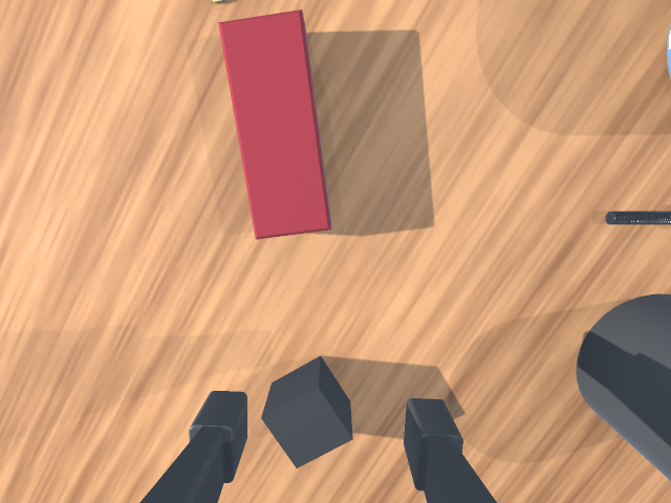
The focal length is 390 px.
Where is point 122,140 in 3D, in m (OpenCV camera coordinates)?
(-0.094, -0.048, 0.168)

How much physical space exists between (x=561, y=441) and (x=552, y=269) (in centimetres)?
9.0

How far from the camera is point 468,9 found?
159 mm

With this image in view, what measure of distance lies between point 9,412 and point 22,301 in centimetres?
6.1

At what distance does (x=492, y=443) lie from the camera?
0.198 meters

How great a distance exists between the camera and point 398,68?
0.163 meters

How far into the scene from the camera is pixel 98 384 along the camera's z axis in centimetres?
19.1

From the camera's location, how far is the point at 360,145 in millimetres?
169

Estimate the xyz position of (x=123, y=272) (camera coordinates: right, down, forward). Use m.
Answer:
(-0.100, 0.010, 0.180)

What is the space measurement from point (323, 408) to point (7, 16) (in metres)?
0.209

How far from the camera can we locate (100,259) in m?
0.179

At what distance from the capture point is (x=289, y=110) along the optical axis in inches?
5.64

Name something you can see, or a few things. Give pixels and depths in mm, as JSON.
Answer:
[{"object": "block", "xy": [277, 123], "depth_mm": 144}, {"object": "cube", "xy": [308, 413], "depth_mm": 163}]

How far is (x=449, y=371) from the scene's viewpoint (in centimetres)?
19.0

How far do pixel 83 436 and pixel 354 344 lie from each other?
148 millimetres
